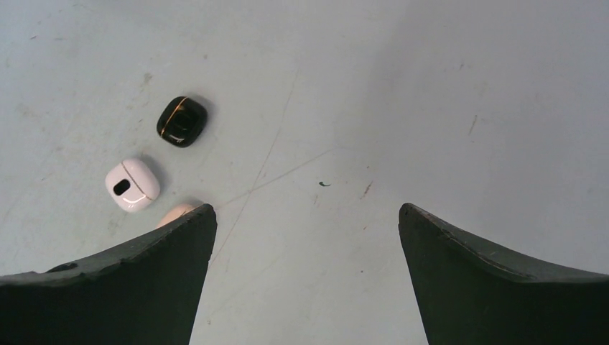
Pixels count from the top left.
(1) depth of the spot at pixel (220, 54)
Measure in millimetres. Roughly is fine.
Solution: 362 millimetres
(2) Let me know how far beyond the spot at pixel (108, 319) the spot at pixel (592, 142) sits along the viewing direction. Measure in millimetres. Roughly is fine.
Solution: 268 millimetres
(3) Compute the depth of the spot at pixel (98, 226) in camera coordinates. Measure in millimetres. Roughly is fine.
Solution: 328 millimetres
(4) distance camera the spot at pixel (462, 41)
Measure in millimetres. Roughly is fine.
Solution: 362 millimetres
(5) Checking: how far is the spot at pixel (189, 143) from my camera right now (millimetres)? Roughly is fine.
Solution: 330 millimetres
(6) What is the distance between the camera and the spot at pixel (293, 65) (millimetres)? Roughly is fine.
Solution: 358 millimetres
